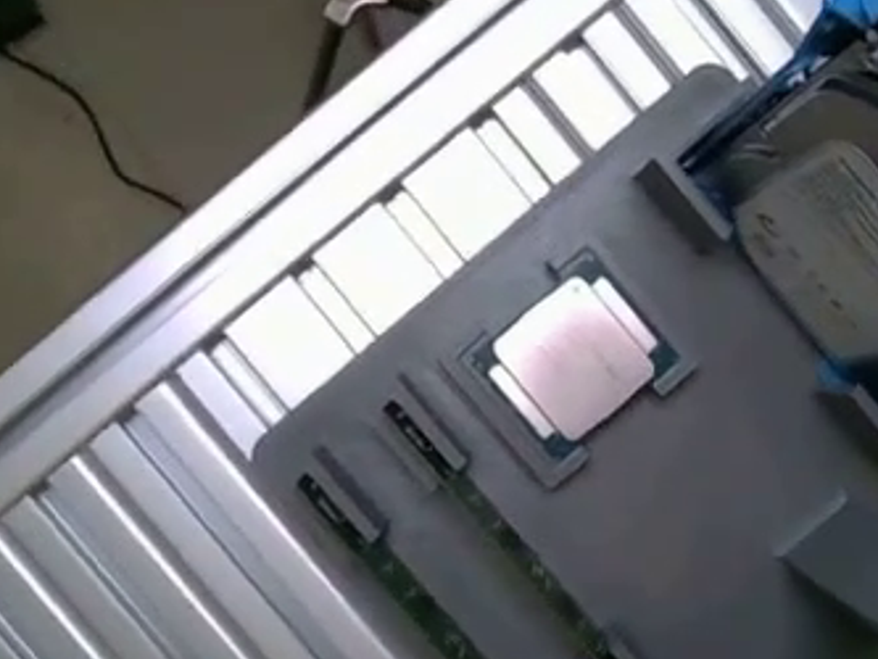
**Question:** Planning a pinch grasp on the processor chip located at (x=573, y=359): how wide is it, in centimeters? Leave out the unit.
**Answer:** 5.0

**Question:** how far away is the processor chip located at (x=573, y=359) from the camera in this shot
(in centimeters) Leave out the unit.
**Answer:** 33.5

